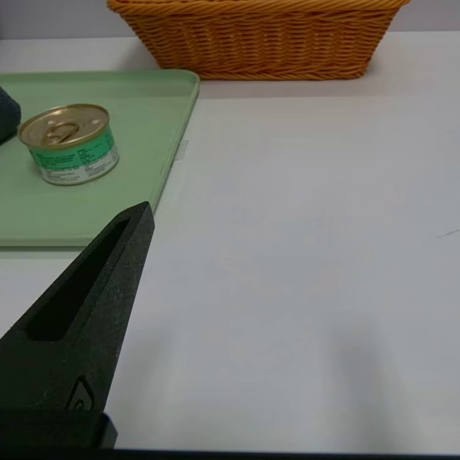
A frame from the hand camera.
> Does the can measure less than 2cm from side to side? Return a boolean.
false
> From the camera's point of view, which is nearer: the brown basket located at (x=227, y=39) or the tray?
The tray.
